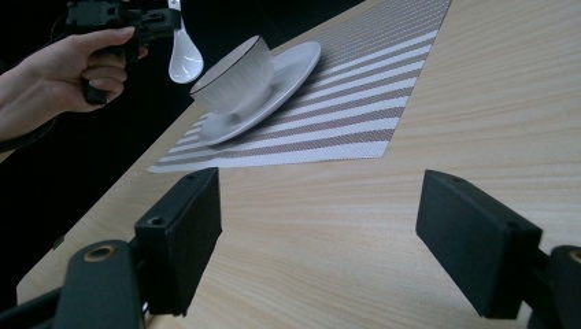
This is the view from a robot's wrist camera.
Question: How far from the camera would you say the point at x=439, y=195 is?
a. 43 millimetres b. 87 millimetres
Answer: b. 87 millimetres

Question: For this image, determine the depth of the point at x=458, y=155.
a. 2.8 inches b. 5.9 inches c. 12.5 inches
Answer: b. 5.9 inches

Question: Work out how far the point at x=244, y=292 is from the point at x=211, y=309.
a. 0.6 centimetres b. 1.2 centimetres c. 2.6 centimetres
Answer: c. 2.6 centimetres

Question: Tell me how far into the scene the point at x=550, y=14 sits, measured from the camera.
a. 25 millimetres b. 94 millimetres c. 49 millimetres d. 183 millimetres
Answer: d. 183 millimetres

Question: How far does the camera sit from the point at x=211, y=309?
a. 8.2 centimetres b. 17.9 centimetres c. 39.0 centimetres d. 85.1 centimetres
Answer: b. 17.9 centimetres

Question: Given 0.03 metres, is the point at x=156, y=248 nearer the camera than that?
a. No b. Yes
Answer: a. No

